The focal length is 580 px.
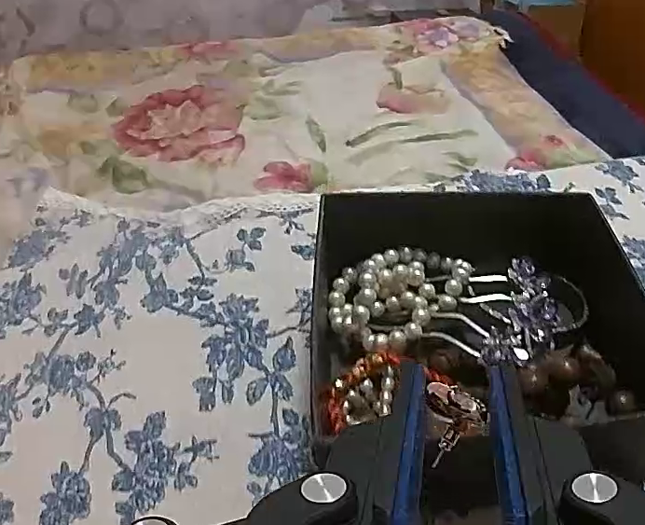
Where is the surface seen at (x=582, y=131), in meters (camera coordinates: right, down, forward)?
(0.470, -0.241, 0.955)

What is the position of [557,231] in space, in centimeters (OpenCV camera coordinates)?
(11.2, -1.4, 25.7)

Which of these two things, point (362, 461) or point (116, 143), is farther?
point (116, 143)

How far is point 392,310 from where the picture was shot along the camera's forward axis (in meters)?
0.25

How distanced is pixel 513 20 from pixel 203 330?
1372 mm

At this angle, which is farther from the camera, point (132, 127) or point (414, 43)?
point (414, 43)

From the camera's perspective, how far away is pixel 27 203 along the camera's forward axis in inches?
31.36

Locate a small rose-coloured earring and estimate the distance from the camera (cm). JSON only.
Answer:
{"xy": [454, 408], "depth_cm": 18.2}

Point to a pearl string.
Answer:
(388, 294)

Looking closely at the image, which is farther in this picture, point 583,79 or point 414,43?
point 414,43

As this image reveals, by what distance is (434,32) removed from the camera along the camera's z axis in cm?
130.0

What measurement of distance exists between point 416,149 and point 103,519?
0.81m

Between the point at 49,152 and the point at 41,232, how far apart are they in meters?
0.38

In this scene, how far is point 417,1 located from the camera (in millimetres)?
1998

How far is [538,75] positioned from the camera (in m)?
1.13

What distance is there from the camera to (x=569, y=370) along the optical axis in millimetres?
202

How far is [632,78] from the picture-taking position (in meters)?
1.53

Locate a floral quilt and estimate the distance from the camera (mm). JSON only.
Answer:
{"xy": [235, 121], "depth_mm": 1010}

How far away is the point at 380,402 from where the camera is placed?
0.22 meters

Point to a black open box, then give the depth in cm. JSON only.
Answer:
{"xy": [622, 273], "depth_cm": 21.5}

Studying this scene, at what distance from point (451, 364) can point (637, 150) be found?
86.8 centimetres
